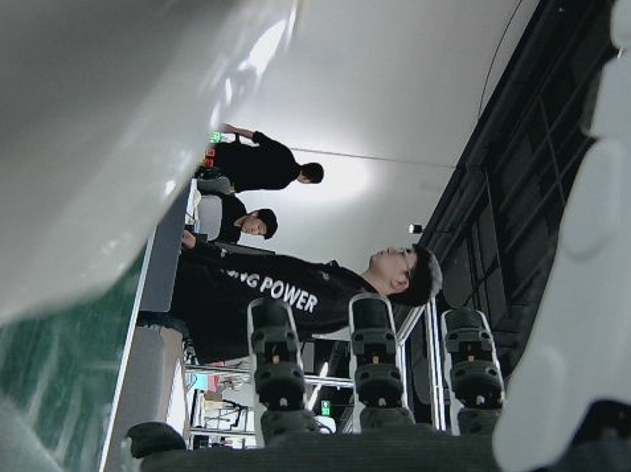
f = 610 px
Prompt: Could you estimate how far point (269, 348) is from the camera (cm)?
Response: 25.6 centimetres.

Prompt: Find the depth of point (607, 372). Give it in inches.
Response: 3.5 inches.

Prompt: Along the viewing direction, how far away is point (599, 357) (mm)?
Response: 90 millimetres.

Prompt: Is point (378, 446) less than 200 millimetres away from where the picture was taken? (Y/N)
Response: Y.

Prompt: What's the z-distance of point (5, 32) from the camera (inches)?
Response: 7.8 inches.

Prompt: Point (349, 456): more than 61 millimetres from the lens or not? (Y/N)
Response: Y.

